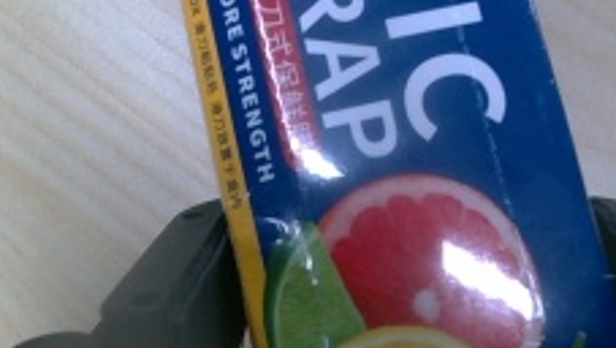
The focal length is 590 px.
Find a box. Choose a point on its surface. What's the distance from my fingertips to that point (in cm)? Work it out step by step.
Where the fingertips would meet: pixel (406, 249), depth ~ 11.2 cm
Box: pixel (413, 232), depth ~ 7.7 cm
Ahead = object depth - fingertip depth = 7.7 - 11.2 = -3.5 cm
Right of the fingertips ~ -0.2 cm
Down from the fingertips ~ -0.5 cm
Total distance = sqrt(ahead**2 + right**2 + down**2) = sqrt((-3.5)**2 + (-0.2)**2 + (-0.5)**2) = 3.5 cm
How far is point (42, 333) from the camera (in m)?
0.13
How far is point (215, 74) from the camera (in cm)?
7.9
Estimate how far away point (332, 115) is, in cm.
7.8
